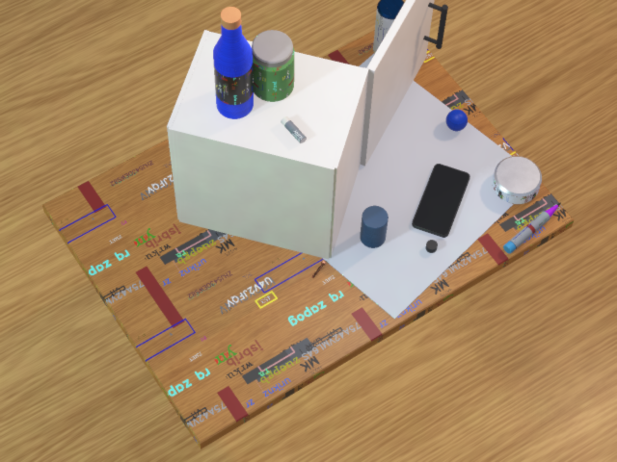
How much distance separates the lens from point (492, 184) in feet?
8.721

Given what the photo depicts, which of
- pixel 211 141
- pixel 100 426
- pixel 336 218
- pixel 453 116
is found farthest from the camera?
pixel 100 426

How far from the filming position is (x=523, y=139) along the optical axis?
3.639 m

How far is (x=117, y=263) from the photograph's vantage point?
2.568m

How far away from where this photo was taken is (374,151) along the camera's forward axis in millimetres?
2688

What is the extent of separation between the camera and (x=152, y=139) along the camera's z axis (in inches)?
142.51

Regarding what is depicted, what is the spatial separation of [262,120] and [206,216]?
27.2cm

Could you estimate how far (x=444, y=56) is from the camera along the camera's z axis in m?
3.758

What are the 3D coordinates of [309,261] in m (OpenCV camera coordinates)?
(0.003, 0.053, 2.577)

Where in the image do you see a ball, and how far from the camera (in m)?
(456, 120), 2.681 m

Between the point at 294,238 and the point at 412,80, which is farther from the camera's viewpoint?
the point at 412,80

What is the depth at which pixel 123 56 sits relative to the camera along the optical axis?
3.740 metres

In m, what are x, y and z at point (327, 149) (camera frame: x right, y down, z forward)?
(0.030, -0.128, 2.336)

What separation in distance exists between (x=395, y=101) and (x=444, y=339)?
84.7 cm

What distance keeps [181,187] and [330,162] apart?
1.003ft

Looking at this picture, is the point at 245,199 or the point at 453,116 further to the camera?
the point at 453,116

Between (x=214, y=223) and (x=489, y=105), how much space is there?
1300 mm

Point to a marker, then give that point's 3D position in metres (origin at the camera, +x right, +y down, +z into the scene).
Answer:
(529, 229), at (0.387, -0.003, 2.594)

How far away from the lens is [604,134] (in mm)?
3650
